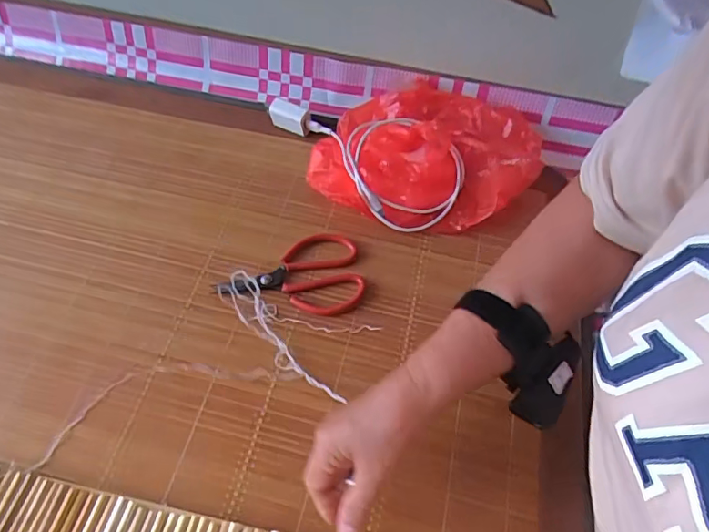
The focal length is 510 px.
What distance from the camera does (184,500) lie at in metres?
0.421

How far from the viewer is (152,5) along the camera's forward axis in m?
0.720

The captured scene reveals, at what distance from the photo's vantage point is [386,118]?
0.608 m

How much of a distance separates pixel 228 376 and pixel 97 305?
0.161 m

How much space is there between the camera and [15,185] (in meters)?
0.593

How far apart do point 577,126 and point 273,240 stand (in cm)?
39.1

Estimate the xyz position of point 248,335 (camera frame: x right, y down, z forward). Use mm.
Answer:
(-104, 69, 501)

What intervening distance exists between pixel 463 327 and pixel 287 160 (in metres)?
0.360

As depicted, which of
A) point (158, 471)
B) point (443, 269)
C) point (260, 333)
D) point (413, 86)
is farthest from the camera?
point (413, 86)

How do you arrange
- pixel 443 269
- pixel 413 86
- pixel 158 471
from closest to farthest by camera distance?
pixel 158 471 < pixel 443 269 < pixel 413 86

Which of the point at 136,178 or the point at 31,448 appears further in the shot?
the point at 136,178

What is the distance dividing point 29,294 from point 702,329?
573 mm

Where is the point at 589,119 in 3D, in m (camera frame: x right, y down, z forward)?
(0.281, -0.175, 0.607)

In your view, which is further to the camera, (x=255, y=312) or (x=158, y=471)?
(x=255, y=312)

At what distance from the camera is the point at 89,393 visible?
46.8 centimetres

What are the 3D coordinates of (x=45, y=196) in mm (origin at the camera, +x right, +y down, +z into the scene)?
(-357, -80, 586)

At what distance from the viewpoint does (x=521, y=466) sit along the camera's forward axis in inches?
17.51

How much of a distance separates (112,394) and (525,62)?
0.559 metres

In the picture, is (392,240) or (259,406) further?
(392,240)

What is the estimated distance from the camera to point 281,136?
65.2cm

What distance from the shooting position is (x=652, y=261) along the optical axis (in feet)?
0.842

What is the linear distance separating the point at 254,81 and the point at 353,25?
16.5 centimetres

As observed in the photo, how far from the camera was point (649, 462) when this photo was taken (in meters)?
0.233
